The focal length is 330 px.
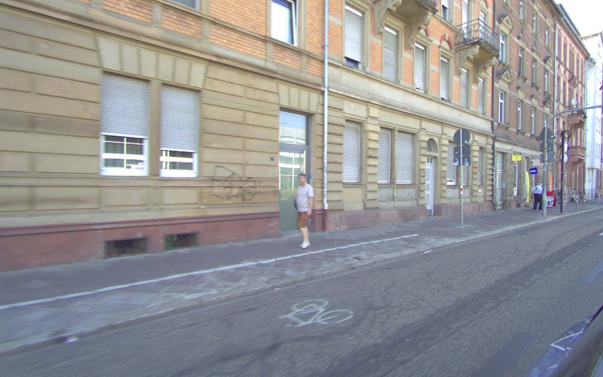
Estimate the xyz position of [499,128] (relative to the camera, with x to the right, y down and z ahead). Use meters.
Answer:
(11.21, -3.28, 18.64)

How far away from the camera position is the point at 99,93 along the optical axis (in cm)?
609

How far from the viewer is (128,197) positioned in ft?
20.6

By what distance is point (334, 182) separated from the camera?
9.94 meters

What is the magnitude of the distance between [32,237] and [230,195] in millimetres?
3672

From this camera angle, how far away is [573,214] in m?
17.5

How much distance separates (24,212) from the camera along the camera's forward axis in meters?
5.30

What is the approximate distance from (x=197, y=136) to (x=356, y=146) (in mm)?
5606

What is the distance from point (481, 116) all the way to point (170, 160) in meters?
15.8

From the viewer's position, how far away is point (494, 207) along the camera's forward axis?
18.1 meters

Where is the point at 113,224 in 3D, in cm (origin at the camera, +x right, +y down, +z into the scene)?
(-350, 65, 608)

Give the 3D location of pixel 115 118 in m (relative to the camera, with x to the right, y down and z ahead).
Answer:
(-3.58, -1.29, 6.26)

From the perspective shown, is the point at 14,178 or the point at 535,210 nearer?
the point at 14,178

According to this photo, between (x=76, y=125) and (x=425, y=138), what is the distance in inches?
463

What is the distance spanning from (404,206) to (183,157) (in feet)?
27.2

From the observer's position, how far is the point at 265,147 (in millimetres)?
8299

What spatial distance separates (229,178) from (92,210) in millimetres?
2783

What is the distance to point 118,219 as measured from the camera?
616 centimetres

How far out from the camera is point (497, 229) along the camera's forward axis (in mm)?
10938

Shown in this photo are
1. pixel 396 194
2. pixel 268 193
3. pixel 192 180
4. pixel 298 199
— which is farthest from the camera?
pixel 396 194

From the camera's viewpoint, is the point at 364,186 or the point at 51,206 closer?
the point at 51,206

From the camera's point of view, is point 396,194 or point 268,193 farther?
point 396,194

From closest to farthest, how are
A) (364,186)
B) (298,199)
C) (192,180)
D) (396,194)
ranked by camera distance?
(192,180) < (298,199) < (364,186) < (396,194)
